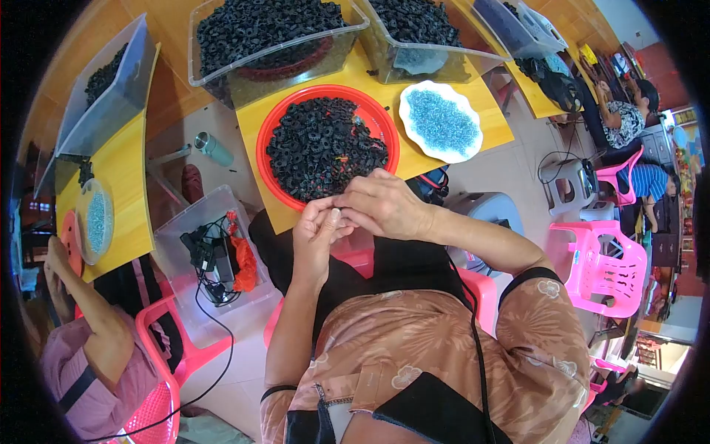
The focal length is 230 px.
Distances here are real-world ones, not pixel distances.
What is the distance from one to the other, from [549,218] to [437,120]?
135.3cm

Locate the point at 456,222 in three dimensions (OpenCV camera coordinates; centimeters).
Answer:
(13.2, -0.5, 30.0)

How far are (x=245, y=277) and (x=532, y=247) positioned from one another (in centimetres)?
65.9

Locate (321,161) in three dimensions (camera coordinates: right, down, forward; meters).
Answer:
(-0.065, -0.104, 0.360)

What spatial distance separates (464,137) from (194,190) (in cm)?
97.4

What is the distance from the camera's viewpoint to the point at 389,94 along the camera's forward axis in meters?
0.419

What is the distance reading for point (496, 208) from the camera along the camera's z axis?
0.691 metres

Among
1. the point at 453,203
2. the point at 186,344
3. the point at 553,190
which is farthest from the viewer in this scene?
the point at 553,190

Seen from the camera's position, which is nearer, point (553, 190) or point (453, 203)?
point (453, 203)

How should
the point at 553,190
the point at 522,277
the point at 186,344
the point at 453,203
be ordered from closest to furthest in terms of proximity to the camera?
the point at 522,277, the point at 186,344, the point at 453,203, the point at 553,190

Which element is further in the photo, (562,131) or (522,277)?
(562,131)

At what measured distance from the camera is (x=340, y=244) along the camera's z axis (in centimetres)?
85.9

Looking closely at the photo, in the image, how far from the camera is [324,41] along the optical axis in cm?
27.8

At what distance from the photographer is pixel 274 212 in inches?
14.56

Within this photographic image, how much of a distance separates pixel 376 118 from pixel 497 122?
32.6 cm

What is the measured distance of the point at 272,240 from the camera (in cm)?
46.8

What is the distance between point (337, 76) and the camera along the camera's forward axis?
1.376ft

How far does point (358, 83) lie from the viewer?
0.421 m

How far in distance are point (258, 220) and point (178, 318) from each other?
17.81 inches

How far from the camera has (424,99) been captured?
1.289 ft

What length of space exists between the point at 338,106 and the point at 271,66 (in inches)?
5.80

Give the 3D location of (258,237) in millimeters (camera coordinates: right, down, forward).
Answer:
(-226, 26, 467)

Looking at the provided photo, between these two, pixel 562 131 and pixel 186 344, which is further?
pixel 562 131
